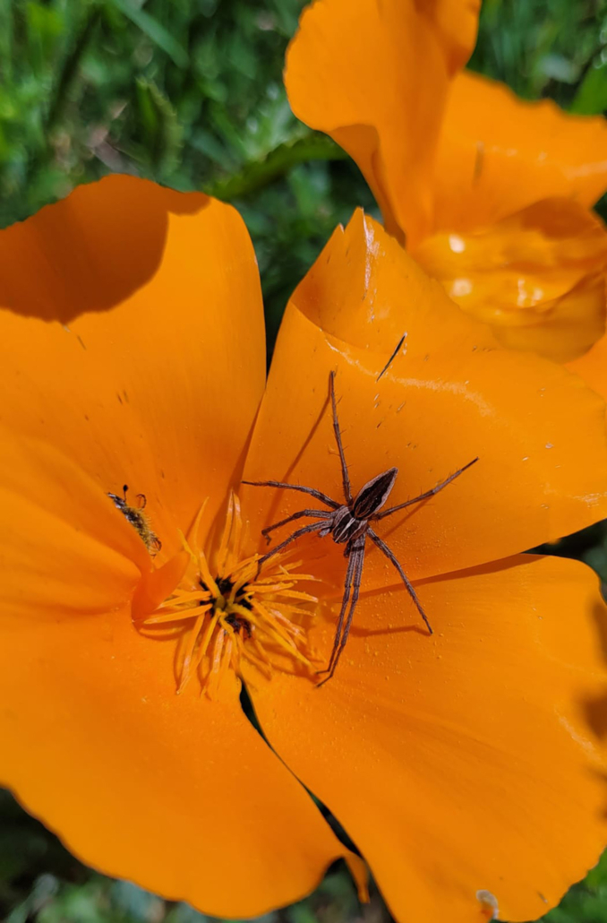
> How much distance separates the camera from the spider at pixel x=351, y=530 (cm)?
12.6 centimetres
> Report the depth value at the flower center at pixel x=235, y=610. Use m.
0.122 metres
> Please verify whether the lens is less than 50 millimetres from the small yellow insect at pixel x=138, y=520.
nope
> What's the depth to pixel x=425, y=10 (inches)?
4.8 inches
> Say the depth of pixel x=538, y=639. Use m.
0.120 metres
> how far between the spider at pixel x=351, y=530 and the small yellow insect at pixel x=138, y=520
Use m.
0.023 metres
